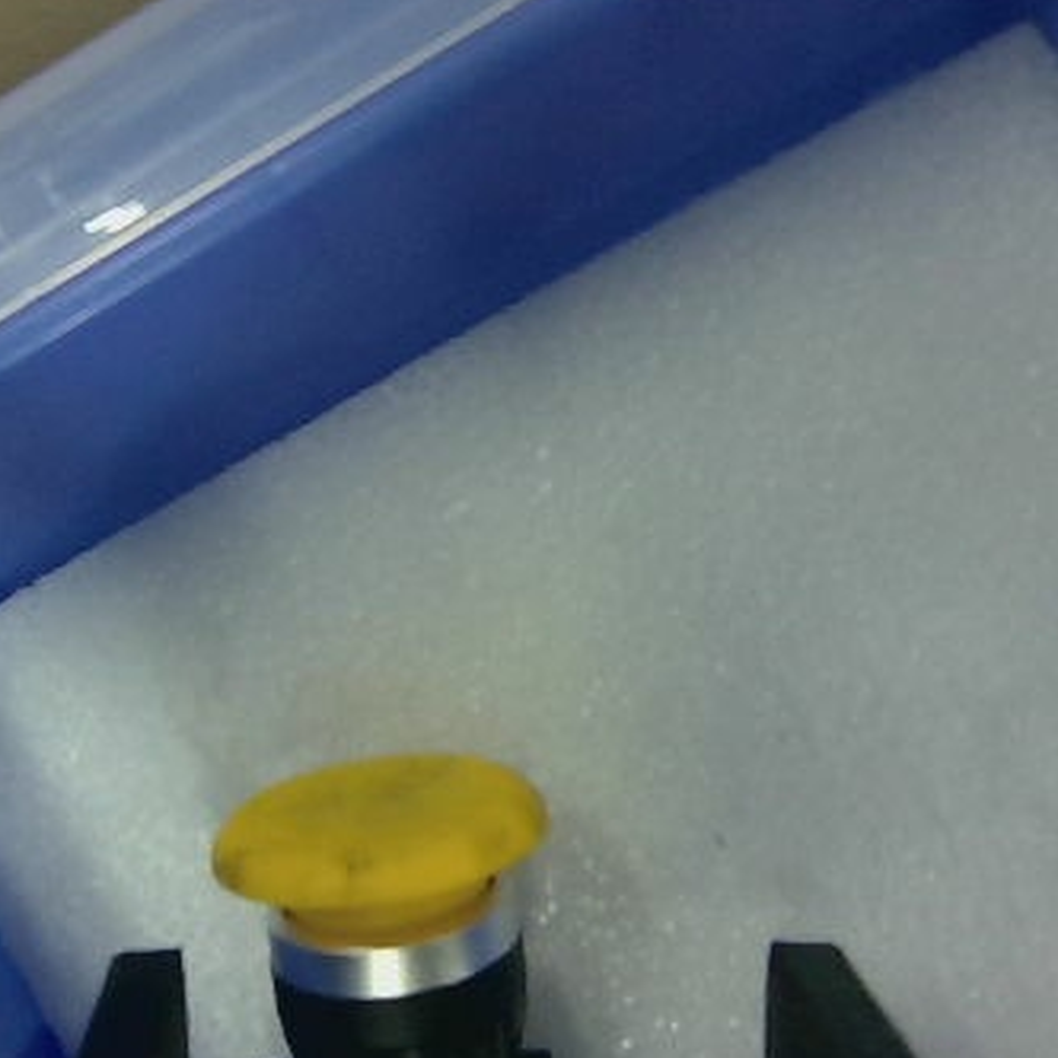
Question: What width must the gripper clear to close on the yellow button?
Answer: About 3.8 centimeters

